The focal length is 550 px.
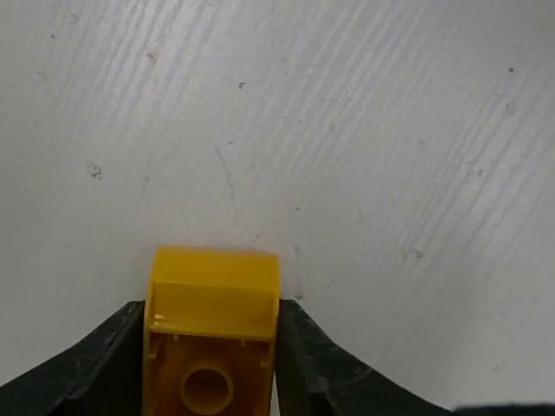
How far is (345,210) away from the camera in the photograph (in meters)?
0.15

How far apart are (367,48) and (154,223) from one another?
7.0 centimetres

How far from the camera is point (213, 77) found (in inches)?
5.55

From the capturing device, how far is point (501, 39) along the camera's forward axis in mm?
145

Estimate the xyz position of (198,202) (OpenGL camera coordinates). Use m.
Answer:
(-0.021, 0.001, -0.144)

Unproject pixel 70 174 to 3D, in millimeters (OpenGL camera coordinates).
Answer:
(-54, 9, -141)

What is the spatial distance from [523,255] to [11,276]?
0.14 metres

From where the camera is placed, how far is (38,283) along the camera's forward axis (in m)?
0.14

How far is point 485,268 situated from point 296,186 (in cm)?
5.6

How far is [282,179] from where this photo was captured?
0.14 meters

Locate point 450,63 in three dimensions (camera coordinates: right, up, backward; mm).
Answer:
(43, 36, -145)

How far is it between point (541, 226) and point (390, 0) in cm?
7.1

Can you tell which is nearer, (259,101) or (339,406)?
(339,406)

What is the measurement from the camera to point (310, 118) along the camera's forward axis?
144mm

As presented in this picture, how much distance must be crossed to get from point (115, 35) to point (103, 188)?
3.9cm

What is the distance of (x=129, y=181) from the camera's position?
0.467ft

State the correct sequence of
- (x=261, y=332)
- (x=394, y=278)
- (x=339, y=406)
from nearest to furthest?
(x=339, y=406)
(x=261, y=332)
(x=394, y=278)

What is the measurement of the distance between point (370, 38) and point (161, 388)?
101 millimetres

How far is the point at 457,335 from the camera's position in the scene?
0.505ft

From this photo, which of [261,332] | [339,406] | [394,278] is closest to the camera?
[339,406]

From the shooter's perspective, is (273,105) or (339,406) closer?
(339,406)

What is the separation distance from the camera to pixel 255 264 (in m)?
0.14
